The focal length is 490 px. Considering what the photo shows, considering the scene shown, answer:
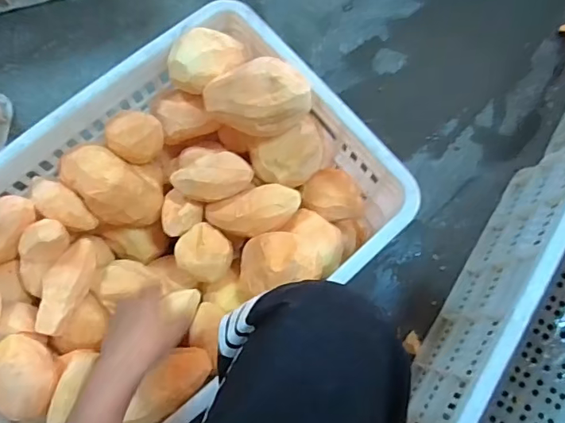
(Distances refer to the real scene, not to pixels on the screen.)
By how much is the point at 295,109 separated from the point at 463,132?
44.4cm

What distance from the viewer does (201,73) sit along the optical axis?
0.556 meters

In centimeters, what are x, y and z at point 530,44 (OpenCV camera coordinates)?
(45.5, -30.8, 90.7)

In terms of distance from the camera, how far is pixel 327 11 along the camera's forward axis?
0.926 meters

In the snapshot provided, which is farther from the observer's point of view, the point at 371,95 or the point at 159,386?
the point at 371,95

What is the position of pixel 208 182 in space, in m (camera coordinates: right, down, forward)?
(-0.089, -0.035, 0.583)

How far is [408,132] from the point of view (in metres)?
0.865

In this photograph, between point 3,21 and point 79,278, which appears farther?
point 3,21

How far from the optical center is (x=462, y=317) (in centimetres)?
69.6

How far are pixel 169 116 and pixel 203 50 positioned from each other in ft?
0.317

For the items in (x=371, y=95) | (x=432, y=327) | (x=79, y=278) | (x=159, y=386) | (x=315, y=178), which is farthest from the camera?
(x=371, y=95)

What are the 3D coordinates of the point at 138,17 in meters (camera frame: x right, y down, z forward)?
(-0.268, -0.362, 0.905)

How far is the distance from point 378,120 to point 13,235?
0.611 m

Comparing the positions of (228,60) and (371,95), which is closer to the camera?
(228,60)

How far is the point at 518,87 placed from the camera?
0.884m

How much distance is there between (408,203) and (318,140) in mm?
136

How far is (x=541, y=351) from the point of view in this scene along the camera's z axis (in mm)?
756

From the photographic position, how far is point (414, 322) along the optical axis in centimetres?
78.3

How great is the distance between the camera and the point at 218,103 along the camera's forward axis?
0.540 m

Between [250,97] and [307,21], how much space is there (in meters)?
0.466

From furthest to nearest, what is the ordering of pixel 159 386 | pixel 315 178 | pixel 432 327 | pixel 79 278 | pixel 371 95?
pixel 371 95, pixel 432 327, pixel 315 178, pixel 79 278, pixel 159 386

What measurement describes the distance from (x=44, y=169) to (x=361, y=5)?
0.643m

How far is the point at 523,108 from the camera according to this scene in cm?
86.8
